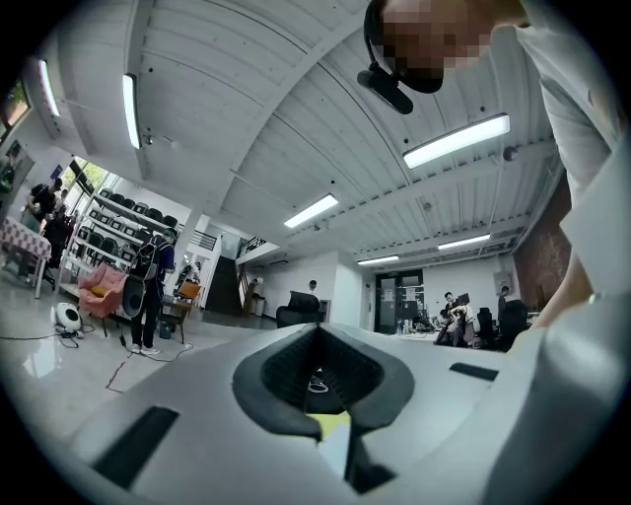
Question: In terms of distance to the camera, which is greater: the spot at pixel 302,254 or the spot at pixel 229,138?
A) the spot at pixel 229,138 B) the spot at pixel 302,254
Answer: B)

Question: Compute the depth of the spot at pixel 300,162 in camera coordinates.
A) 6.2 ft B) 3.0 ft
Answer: A)

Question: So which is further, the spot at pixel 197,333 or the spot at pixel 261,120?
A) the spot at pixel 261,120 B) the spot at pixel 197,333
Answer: B)

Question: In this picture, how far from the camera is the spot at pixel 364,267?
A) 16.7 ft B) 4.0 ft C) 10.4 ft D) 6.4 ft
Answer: A)

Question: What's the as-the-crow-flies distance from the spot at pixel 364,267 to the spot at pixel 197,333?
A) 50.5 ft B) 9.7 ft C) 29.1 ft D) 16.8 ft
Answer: D)

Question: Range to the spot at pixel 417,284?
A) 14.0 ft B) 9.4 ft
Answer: A)

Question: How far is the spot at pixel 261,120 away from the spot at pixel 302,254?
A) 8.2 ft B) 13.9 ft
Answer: B)

